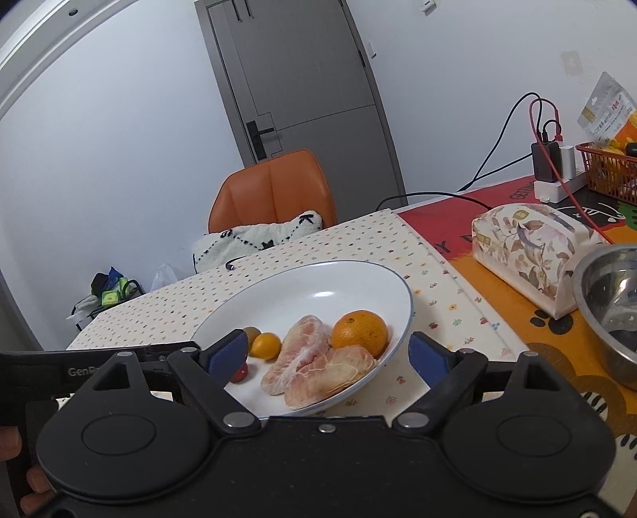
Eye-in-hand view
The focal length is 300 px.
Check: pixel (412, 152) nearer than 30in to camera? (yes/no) no
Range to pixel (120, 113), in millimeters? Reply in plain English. Measured from the camera, pixel (120, 113) is 1348mm away.
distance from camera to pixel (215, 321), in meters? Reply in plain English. Looking through the camera, pixel (215, 321) is about 0.287m away.
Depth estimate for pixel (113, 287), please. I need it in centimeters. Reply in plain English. The camera sees pixel (113, 287) at a depth of 159.8cm.
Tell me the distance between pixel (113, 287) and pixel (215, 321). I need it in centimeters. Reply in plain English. Pixel (113, 287) and pixel (215, 321) sit about 185.3cm from each other.
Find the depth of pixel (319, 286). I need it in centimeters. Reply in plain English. The camera sees pixel (319, 286) at a depth of 31.4cm.
